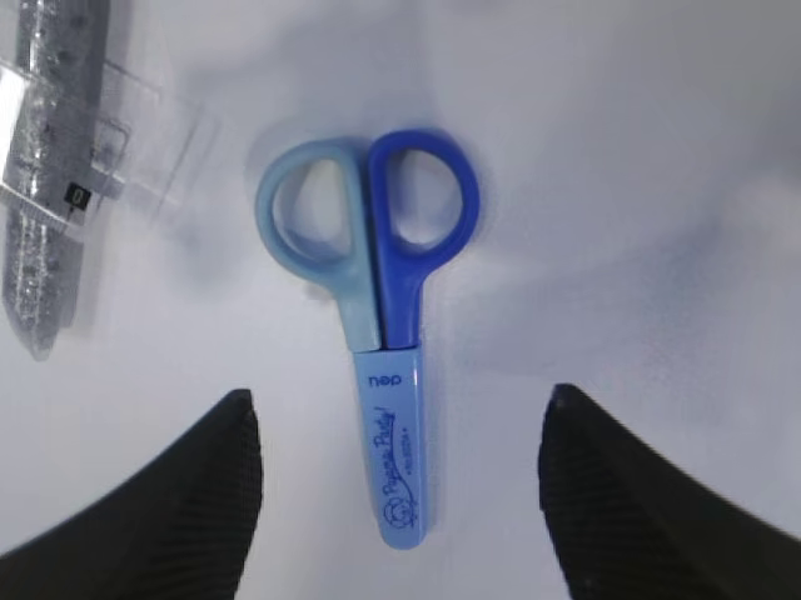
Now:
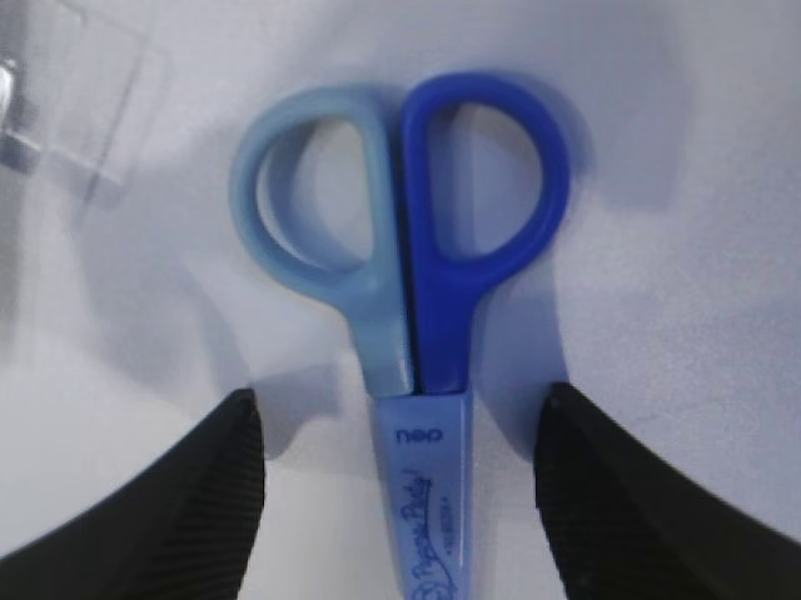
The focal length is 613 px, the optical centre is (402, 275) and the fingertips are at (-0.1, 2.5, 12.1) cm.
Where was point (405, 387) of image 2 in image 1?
[374, 344]
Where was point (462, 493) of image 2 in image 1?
[417, 424]
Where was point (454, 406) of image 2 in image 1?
[409, 358]
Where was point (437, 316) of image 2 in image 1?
[395, 293]
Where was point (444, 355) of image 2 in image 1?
[401, 320]
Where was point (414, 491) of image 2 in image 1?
[382, 424]
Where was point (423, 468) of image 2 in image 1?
[388, 405]
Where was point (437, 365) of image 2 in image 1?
[397, 328]
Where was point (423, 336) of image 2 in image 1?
[386, 307]
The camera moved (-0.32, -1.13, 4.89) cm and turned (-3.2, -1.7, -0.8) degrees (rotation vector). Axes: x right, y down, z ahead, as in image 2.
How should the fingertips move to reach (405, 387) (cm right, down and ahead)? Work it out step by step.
In image 1: (374, 344)
Lens distortion: small
With the camera's turn undone = (374, 344) rotated by (3.2, 1.7, 0.8) degrees = (392, 309)
Disparity in y = 309 - 387 = -78 px
Pixels from centre = 309 - 275 = 34 px
Depth = (focal length · move down - pixels from centre · move ahead) / disparity = (613 · (-1.13) - 34 · 4.89) / (-78) = (-692.69 - 166.26) / (-78) = -858.95 / (-78) = 11.0 cm
Right of the camera = (x - centre x) · depth / focal length = (405 - 402) · 11.0 / 613 = 0.1 cm
Down from the camera = (y - centre y) · depth / focal length = (387 - 275) · 11.0 / 613 = 2.0 cm
From the fingertips = (right, down, depth) - fingertips = (0.1, 2.0, 11.0) - (-0.1, 2.5, 12.1) = (0.2, -0.5, -1.1) cm
Between the fingers? yes
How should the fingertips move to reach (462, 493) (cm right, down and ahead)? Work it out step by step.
In image 1: (417, 424)
Lens distortion: small
With the camera's turn undone = (417, 424) rotated by (3.2, 1.7, 0.8) degrees = (433, 389)
Disparity in y = 389 - 493 = -104 px
Pixels from centre = 389 - 275 = 114 px
Depth = (focal length · move down - pixels from centre · move ahead) / disparity = (613 · (-1.13) - 114 · 4.89) / (-104) = (-692.69 - 557.46) / (-104) = -1250.15 / (-104) = 12.0 cm
Right of the camera = (x - centre x) · depth / focal length = (462 - 402) · 12.0 / 613 = 1.2 cm
Down from the camera = (y - centre y) · depth / focal length = (493 - 275) · 12.0 / 613 = 4.3 cm
From the fingertips = (right, down, depth) - fingertips = (1.2, 4.3, 12.0) - (-0.1, 2.5, 12.1) = (1.3, 1.8, -0.1) cm
Between the fingers? maybe
